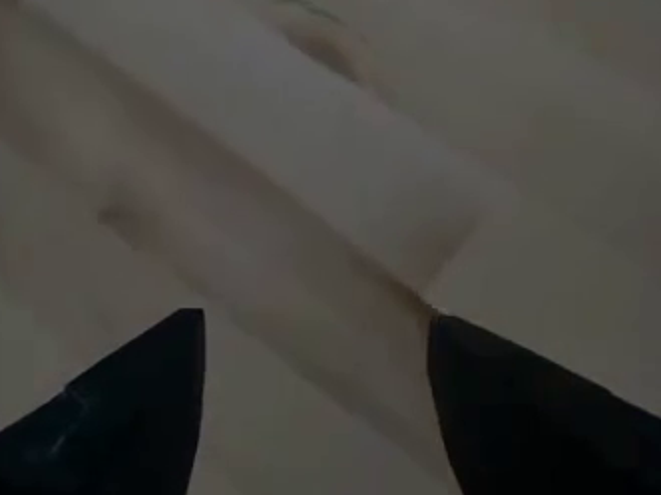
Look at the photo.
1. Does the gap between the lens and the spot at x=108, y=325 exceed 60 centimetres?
nope
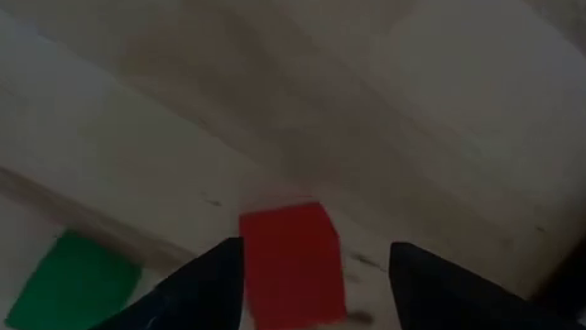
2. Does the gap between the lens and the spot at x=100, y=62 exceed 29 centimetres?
nope
